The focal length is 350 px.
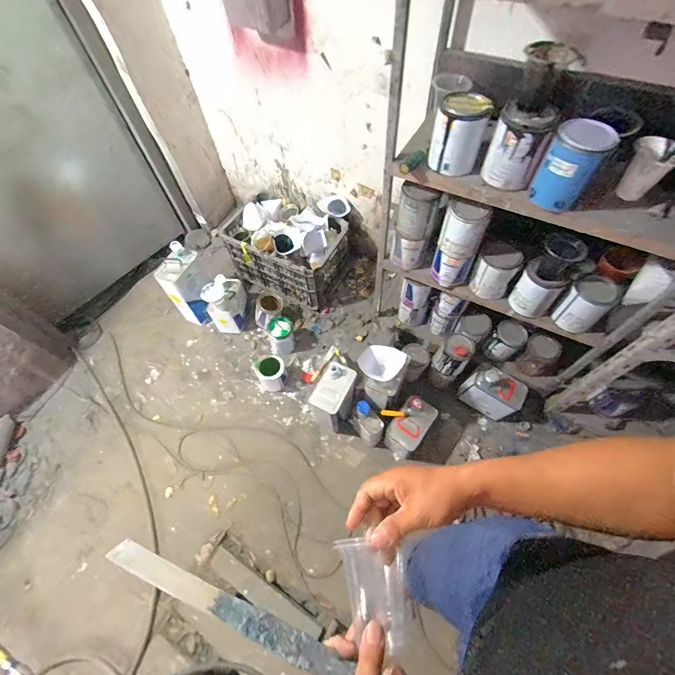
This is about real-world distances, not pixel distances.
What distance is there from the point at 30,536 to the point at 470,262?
169.4 centimetres

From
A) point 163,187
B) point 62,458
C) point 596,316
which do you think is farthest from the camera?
point 163,187

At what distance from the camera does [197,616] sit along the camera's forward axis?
107.1 centimetres

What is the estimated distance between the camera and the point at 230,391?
4.661 ft

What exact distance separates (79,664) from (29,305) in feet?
4.181

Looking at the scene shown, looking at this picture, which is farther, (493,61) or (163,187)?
(163,187)

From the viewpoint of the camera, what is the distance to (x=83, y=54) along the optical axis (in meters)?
1.153

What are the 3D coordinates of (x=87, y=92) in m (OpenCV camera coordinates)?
(-0.882, -0.865, 1.232)

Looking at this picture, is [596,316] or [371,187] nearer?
[596,316]

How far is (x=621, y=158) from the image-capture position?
0.653 meters

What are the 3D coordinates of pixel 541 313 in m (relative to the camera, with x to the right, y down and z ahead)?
(0.584, -0.067, 0.998)

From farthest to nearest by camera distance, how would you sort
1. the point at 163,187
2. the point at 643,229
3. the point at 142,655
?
1. the point at 163,187
2. the point at 142,655
3. the point at 643,229

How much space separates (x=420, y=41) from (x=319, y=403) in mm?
1006

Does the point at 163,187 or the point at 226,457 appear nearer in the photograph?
the point at 226,457

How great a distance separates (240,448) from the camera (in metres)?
1.310

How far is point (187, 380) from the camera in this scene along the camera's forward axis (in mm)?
1465

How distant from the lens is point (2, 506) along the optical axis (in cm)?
124.4

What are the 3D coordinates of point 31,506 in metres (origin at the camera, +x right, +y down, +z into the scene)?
(-1.089, 0.599, 1.241)

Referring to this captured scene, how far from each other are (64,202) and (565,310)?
1845mm

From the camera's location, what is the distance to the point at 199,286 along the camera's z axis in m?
1.443

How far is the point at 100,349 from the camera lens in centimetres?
155.8

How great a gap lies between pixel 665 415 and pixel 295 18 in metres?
1.671

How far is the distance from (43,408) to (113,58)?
1331mm
